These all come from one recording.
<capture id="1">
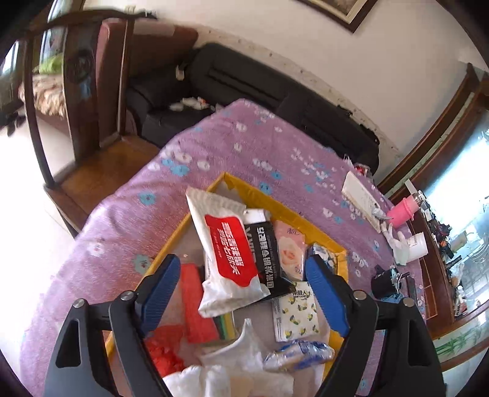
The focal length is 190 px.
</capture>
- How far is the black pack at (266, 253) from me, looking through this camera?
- Around 7.5 in.
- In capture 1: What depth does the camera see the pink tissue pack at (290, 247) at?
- Around 9.3 in.
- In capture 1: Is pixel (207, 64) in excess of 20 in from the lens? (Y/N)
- Y.
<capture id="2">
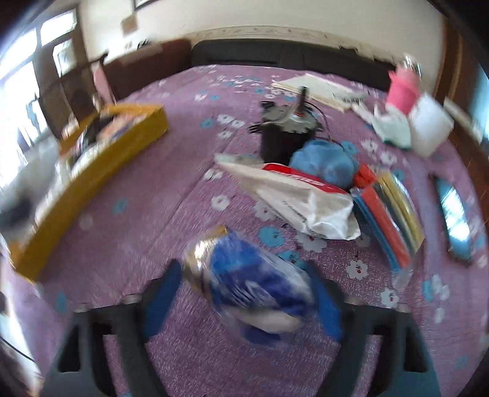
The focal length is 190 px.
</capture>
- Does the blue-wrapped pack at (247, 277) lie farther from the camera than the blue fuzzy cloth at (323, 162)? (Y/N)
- N.
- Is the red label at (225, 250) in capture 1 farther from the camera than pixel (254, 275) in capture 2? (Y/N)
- Y.
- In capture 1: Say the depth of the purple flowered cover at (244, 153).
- Around 14.6 in.
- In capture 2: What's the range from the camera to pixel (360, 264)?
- Around 5.0 in.
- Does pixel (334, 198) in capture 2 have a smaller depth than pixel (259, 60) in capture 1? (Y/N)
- Y.
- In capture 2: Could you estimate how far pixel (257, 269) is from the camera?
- Around 3.4 in.
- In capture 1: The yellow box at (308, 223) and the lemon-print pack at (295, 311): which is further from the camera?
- The yellow box.
